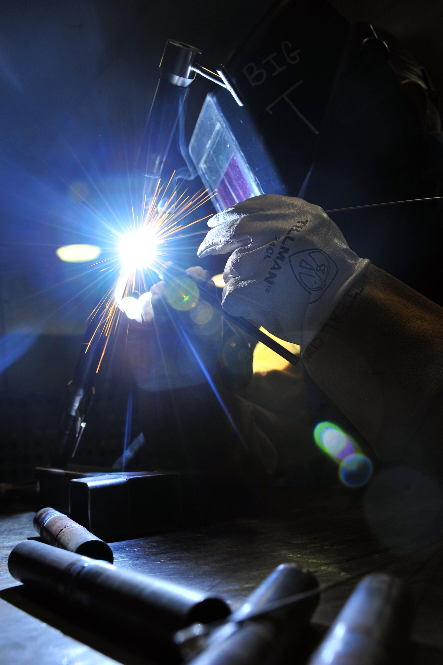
Of the point at column 303, row 432 and the tig welding torch, the camera is farther from the point at column 303, row 432.
The white leather welding glove at pixel column 283, row 264 lies at roughly 47.9 cm from the camera.
The depth of the point at column 251, row 291 is 49.0 cm.
Ranking the point at column 355, row 339 and the point at column 289, row 19 by depth, the farther comes out as the point at column 289, row 19.
